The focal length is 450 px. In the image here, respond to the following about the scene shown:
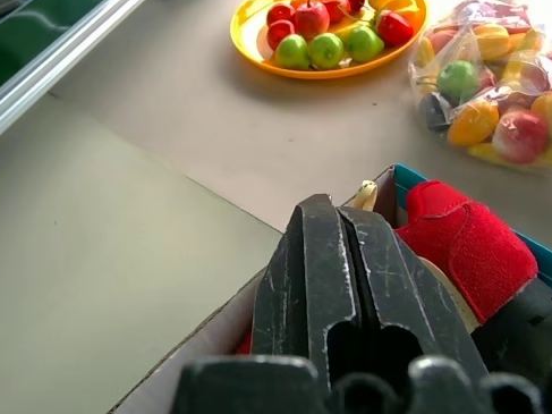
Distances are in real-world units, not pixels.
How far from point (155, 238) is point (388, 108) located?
0.206 m

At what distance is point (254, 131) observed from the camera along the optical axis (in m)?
0.364

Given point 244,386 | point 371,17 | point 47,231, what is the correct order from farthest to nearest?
point 371,17, point 47,231, point 244,386

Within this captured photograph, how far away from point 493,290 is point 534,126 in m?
0.170

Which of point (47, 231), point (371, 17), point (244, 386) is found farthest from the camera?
point (371, 17)

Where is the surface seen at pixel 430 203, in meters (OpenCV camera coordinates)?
(0.062, -0.001, 0.174)

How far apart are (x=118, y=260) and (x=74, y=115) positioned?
0.171m

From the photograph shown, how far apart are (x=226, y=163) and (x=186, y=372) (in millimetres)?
292

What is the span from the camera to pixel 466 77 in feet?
0.973

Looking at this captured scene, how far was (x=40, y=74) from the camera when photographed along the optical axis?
37.6 centimetres

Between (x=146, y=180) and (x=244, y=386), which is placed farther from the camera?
(x=146, y=180)

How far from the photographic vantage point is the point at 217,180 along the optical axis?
0.334 metres

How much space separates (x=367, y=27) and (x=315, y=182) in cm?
17.2

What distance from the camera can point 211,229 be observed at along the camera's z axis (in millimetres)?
305

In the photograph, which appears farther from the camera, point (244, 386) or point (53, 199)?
point (53, 199)

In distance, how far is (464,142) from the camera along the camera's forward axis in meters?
0.294

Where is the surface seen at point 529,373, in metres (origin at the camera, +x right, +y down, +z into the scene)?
(0.107, 0.070, 0.181)

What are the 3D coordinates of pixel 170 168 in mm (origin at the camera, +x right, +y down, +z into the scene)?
(-80, -30, 349)

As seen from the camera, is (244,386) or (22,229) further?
(22,229)

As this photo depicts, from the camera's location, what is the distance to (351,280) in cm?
6.8

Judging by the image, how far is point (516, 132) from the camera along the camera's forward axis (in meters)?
0.271

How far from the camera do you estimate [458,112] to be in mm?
291
